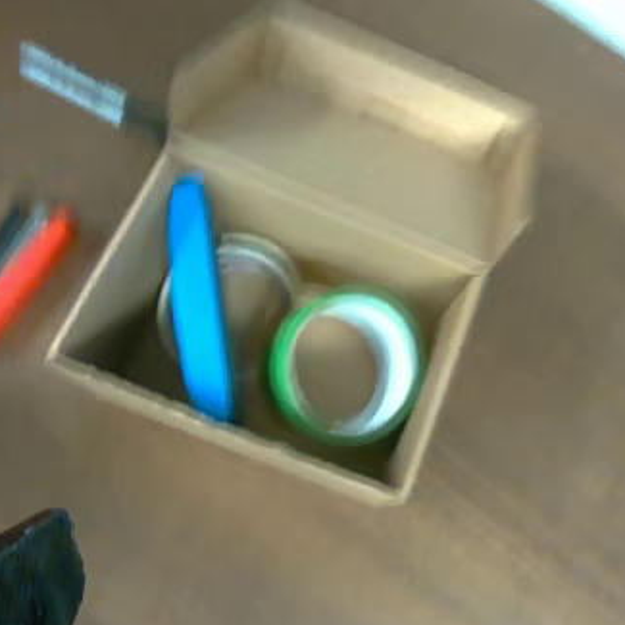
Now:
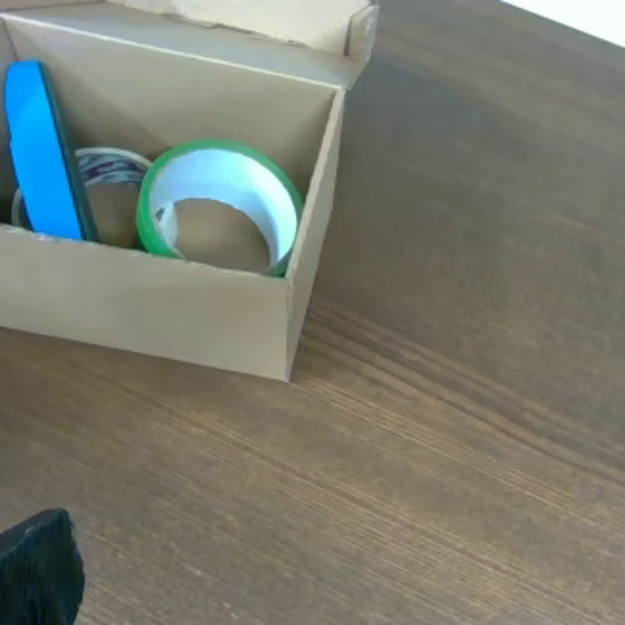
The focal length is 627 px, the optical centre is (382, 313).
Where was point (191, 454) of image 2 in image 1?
[288, 559]
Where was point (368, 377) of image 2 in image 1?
[445, 508]
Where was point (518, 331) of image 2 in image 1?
[587, 481]
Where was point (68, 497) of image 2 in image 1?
[188, 581]
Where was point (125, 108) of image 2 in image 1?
[270, 226]
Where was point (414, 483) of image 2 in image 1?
[467, 615]
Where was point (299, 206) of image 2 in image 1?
[416, 363]
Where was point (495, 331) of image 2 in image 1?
[566, 478]
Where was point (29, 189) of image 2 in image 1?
[186, 342]
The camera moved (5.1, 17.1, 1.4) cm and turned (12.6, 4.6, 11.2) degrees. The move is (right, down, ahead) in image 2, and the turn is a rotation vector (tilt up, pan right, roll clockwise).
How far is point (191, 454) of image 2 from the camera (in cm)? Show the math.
Match in image 1: (288, 559)
Lens distortion: small
With the camera's turn undone = (288, 559) rotated by (-12.6, -4.6, -11.2) degrees = (292, 762)
Disparity in y = 762 − 454 = 308 px
Pixels from centre = 762 − 313 = 449 px
Depth = (focal length × move down − pixels from centre × move ahead) ÷ disparity = (627 × 17.1 − 449 × 1.4) ÷ 308 = (10721.7 − 628.6) ÷ 308 = 10093.1 ÷ 308 = 32.8 cm
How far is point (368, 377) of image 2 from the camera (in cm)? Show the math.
Match in image 1: (445, 508)
Lens distortion: small
With the camera's turn undone = (445, 508) rotated by (-12.6, -4.6, -11.2) degrees = (452, 657)
Disparity in y = 657 − 377 = 280 px
Pixels from centre = 657 − 313 = 344 px
Depth = (focal length × move down − pixels from centre × move ahead) ÷ disparity = (627 × 17.1 − 344 × 1.4) ÷ 280 = (10721.7 − 481.6) ÷ 280 = 10240.1 ÷ 280 = 36.6 cm
